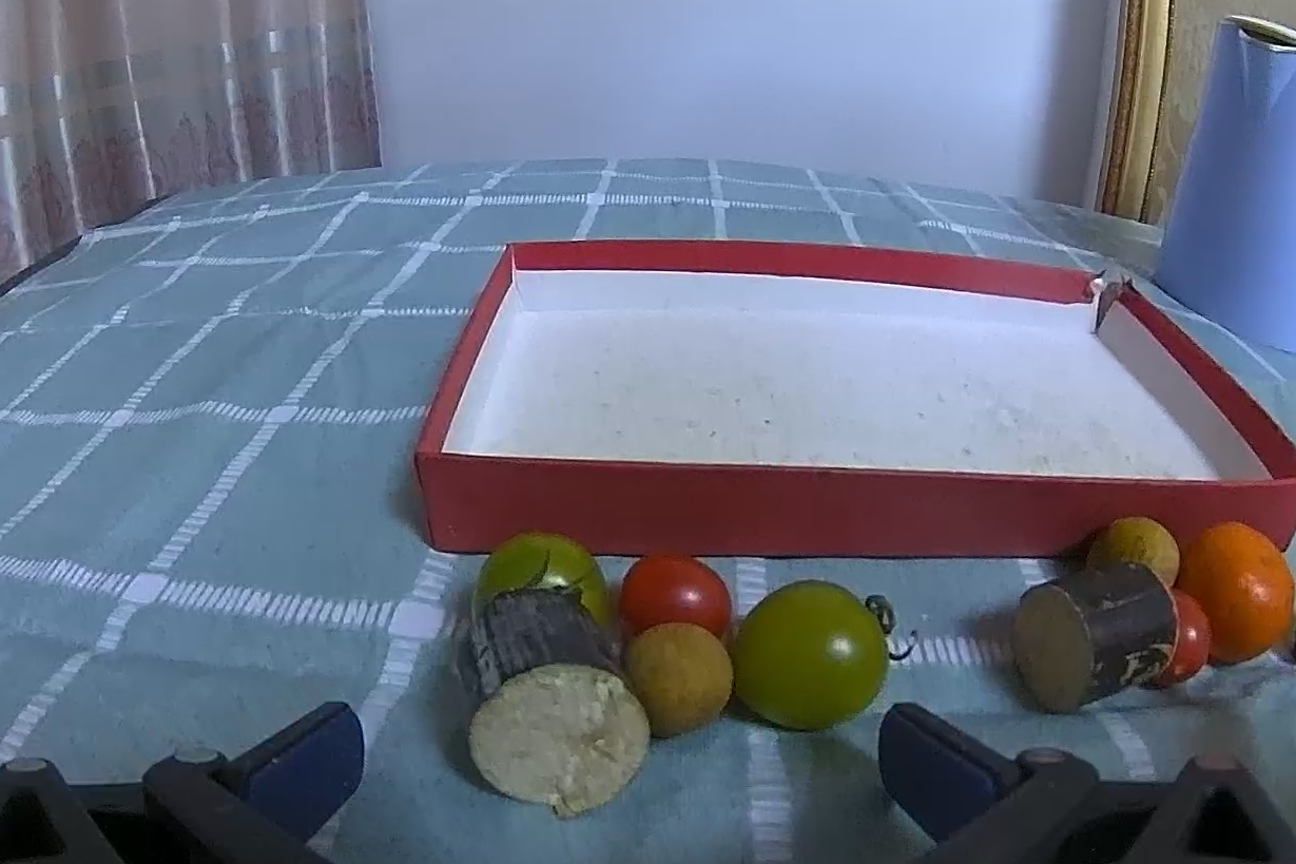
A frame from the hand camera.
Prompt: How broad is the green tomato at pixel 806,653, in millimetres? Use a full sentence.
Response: The breadth of the green tomato at pixel 806,653 is about 35 mm.

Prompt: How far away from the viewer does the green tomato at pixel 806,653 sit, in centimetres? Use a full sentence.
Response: In camera coordinates, the green tomato at pixel 806,653 has a depth of 16.4 cm.

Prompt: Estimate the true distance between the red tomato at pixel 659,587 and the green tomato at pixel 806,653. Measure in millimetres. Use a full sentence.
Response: The real-world distance between the red tomato at pixel 659,587 and the green tomato at pixel 806,653 is approximately 39 mm.

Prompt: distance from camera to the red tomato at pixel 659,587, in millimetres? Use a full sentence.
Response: The z-distance from the camera to the red tomato at pixel 659,587 is 184 mm.

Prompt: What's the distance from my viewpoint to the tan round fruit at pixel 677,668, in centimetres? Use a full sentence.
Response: In camera coordinates, the tan round fruit at pixel 677,668 has a depth of 16.3 cm.

